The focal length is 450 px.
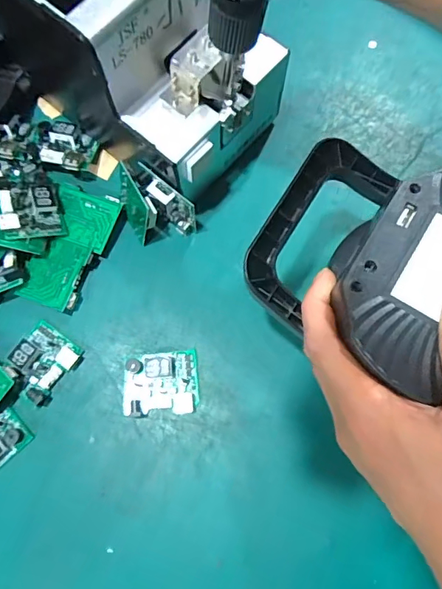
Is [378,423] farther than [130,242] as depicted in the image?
No

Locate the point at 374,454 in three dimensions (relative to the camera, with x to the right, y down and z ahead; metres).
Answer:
(0.075, 0.079, 0.220)

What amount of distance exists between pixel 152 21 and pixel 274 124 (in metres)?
0.157

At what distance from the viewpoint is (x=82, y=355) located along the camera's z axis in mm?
358

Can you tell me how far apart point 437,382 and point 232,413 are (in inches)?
6.48

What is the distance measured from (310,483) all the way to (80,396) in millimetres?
188

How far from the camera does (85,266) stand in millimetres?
364

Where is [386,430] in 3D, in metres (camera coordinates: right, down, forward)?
(0.078, 0.064, 0.212)

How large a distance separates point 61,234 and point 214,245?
12.3 cm

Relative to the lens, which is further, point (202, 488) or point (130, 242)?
point (130, 242)

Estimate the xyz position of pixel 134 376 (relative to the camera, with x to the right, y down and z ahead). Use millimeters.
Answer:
(-66, 63, 348)

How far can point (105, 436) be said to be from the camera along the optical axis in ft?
1.137

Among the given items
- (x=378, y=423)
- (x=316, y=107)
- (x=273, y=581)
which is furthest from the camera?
(x=316, y=107)

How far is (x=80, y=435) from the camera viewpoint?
1.140ft

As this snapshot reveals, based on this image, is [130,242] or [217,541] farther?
[130,242]

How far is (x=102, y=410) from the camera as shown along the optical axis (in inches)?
13.76

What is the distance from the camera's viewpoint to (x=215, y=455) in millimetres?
342

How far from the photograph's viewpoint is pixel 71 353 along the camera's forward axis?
13.91 inches

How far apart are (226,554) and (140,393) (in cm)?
13.7

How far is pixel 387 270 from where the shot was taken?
0.234 meters

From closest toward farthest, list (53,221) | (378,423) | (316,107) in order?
1. (378,423)
2. (53,221)
3. (316,107)

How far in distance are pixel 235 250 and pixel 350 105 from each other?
175mm

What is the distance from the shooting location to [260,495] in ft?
1.107
